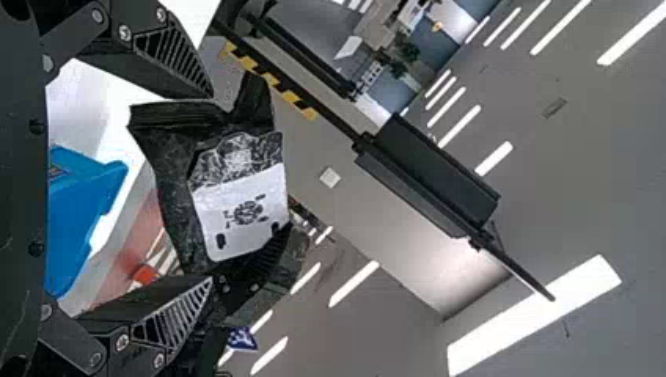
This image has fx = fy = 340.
How far from the camera would you say point (307, 204) is?
Approx. 2.68 meters.
How far does the camera sit from the white label @ (247, 212)?
Approx. 0.22 meters.
how far away is the white label @ (247, 212) from point (536, 179)
Approx. 3.51 meters.
how far away is point (385, 244) from the camera in this shot
Approx. 2.67 meters.
From where this photo was taken, how far away is point (329, 52)?
Approx. 5.61 meters.
Range to point (536, 179)?
Approx. 3.14 meters.
From this vantage point, how far off is point (508, 77)?
Approx. 5.95 meters.
